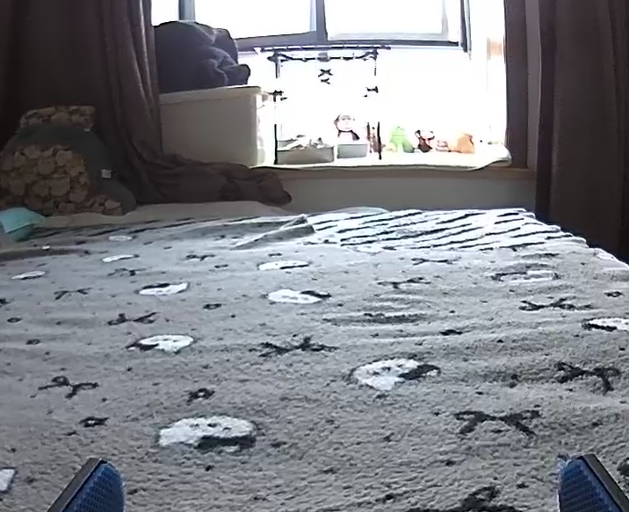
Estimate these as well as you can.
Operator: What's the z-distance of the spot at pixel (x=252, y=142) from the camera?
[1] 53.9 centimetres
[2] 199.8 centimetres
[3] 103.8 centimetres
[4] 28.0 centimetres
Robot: [2]
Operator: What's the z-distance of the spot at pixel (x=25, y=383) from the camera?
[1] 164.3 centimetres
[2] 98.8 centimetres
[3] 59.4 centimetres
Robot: [3]
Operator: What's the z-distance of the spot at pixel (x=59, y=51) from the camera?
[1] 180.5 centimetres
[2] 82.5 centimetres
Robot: [1]
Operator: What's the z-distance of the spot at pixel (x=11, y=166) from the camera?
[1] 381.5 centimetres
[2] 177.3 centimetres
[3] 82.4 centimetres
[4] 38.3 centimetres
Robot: [2]
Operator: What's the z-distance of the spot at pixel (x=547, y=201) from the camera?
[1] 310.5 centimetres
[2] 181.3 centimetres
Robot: [2]
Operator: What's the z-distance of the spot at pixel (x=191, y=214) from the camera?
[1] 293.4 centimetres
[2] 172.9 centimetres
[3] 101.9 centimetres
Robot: [2]
